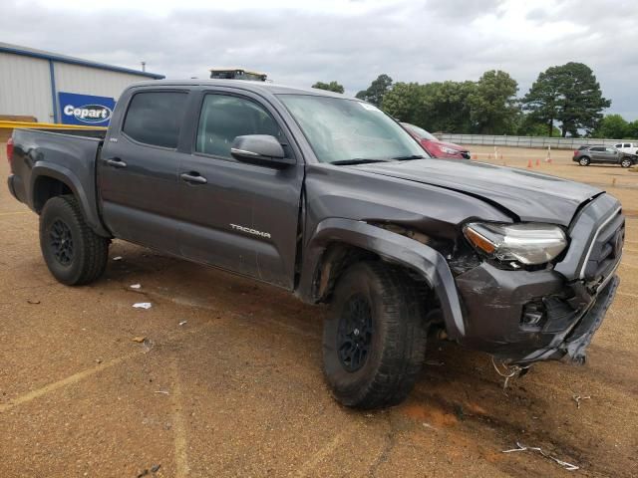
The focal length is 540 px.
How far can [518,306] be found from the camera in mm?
2504

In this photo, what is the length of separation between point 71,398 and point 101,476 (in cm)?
79

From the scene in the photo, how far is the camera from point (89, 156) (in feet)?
15.4

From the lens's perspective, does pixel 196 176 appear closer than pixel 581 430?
No

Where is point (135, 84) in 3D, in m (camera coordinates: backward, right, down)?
(-4.72, -1.60, -1.35)

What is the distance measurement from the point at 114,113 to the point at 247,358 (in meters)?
2.50

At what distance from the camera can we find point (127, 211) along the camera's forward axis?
4422 millimetres

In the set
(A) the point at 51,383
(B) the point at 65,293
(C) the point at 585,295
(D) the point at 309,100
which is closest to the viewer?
(C) the point at 585,295

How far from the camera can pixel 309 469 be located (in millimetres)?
2621

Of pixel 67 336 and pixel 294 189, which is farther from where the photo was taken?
pixel 67 336

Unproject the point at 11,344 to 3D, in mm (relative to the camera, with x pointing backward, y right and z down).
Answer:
(-3832, -2171, 743)

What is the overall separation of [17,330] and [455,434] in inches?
127

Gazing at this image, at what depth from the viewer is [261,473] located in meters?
2.58

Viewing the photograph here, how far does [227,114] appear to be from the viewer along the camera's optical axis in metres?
3.93

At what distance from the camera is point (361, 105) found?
4379 millimetres

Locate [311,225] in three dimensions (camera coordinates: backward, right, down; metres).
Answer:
(-3.24, -0.04, -0.08)

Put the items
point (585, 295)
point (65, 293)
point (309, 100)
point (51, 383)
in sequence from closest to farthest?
point (585, 295)
point (51, 383)
point (309, 100)
point (65, 293)

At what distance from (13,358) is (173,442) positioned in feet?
5.08

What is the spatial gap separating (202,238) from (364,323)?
1421 mm

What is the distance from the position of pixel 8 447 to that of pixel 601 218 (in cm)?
326

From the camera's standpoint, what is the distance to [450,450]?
2.81 m

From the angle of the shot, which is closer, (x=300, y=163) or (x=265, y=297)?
(x=300, y=163)

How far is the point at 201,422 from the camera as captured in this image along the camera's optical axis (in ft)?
9.75
